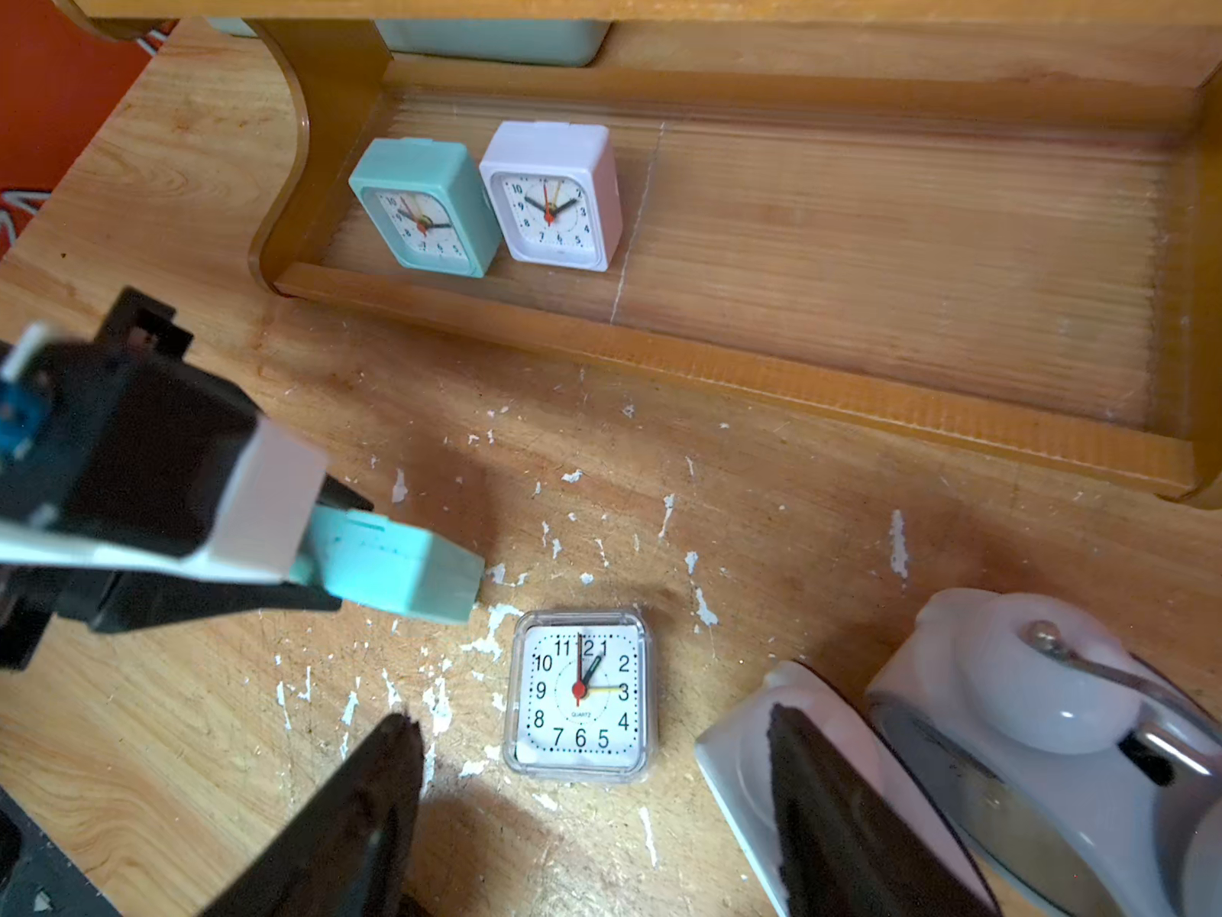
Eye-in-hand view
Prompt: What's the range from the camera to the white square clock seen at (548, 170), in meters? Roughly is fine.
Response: about 0.24m

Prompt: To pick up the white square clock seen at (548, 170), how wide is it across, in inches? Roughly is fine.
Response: about 3in

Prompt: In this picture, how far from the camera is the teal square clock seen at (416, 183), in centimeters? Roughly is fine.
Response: about 26cm

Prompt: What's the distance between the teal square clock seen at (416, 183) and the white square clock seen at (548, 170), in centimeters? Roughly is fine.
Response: about 7cm

